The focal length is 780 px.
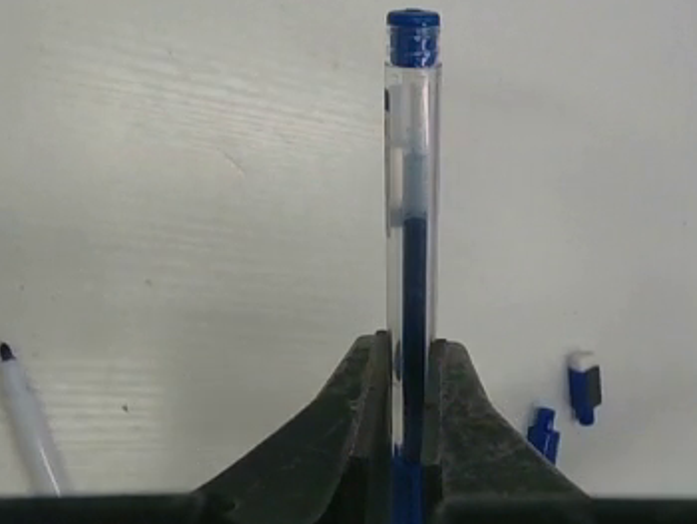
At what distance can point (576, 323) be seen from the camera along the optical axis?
0.400 m

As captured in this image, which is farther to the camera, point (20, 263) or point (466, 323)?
point (466, 323)

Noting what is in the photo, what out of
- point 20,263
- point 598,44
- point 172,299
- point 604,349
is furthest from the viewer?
point 604,349

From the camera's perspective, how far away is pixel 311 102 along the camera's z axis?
0.304m

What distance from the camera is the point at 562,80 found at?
37.2 centimetres

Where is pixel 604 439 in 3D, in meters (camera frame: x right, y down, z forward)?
(0.144, 0.100, 0.425)

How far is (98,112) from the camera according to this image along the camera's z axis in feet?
0.871

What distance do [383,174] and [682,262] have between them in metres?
0.220

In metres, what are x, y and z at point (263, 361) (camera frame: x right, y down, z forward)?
(-0.032, 0.039, 0.309)

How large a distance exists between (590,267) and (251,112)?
0.667 ft

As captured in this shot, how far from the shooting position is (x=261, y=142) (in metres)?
0.296

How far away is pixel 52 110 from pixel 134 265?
0.186ft

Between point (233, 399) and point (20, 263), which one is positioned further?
point (233, 399)

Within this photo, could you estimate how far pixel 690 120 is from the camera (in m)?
0.428

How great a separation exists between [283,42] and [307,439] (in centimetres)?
22.5

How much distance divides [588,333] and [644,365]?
56mm

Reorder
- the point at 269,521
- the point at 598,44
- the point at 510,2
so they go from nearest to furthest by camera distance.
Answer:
the point at 269,521, the point at 510,2, the point at 598,44

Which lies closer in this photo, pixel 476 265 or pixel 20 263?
pixel 20 263

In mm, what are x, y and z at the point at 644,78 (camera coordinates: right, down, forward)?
(158, -98, 402)

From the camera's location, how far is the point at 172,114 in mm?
278

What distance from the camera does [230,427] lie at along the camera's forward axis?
30.5 cm

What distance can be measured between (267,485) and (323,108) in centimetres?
24.1

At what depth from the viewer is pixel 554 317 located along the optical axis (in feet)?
1.281
